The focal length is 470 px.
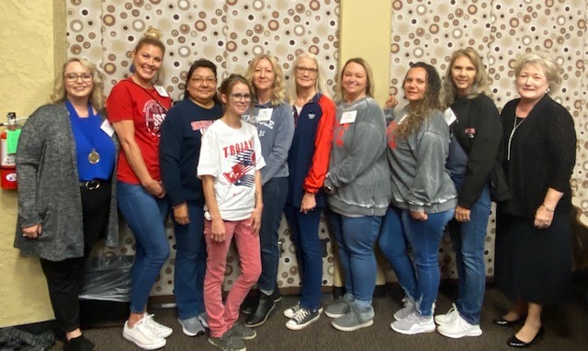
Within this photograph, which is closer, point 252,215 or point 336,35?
point 252,215

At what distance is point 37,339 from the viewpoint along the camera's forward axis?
8.13 feet

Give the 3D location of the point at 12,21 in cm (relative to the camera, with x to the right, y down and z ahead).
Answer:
(-144, -79, 239)

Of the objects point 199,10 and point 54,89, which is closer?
point 54,89

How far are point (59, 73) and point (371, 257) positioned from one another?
77.2 inches

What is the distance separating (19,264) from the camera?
252cm

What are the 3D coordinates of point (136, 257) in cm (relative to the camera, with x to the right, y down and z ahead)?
(-90, 47, 266)

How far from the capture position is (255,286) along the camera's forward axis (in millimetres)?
3098

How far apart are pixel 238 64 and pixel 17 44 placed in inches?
47.3

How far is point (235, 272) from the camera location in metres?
3.09

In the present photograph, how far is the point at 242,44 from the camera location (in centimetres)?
295

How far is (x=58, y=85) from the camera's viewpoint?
237 centimetres

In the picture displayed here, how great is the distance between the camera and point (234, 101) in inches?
92.0

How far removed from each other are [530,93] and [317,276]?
155 centimetres

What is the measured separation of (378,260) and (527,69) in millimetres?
1498

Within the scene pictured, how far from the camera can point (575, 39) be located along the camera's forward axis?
3.32m

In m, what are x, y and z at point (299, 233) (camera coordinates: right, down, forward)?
(0.04, 0.35, 2.82)

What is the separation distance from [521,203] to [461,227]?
0.33 metres

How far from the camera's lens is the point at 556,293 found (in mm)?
2492

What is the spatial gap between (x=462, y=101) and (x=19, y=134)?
7.52 feet

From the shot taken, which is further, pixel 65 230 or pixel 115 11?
pixel 115 11
